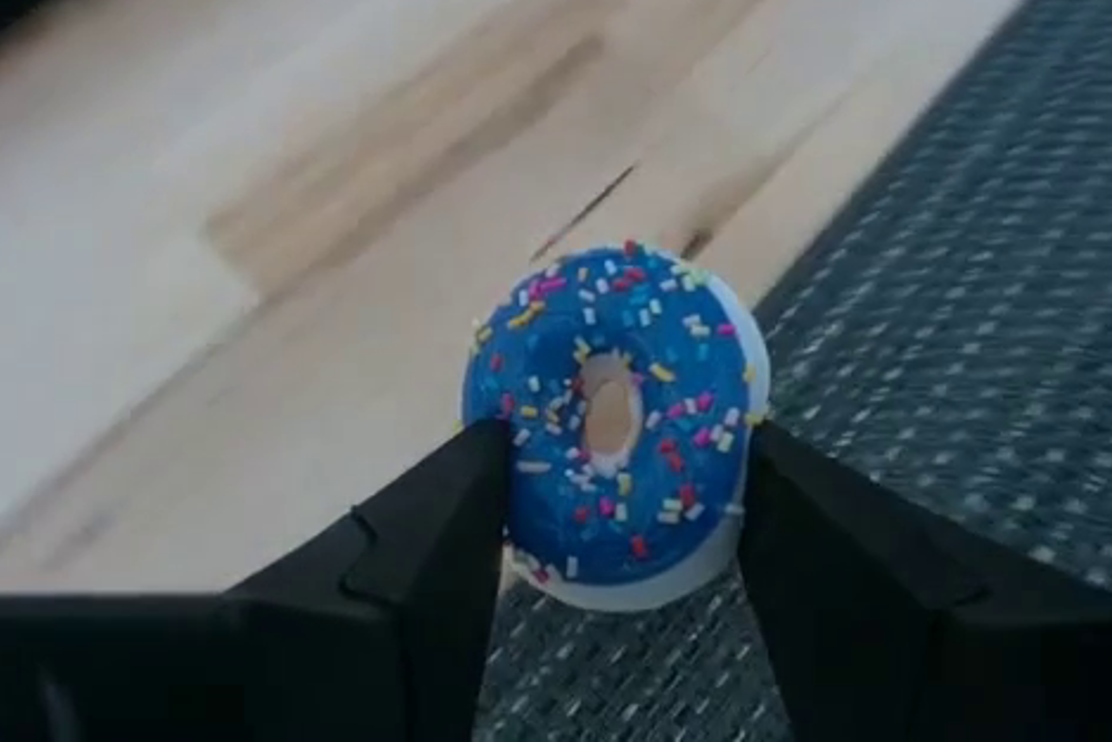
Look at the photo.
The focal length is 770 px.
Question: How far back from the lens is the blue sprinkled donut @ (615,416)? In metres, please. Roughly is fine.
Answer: It's roughly 0.10 metres from the lens.

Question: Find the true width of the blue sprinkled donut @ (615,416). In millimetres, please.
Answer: About 38 millimetres across.

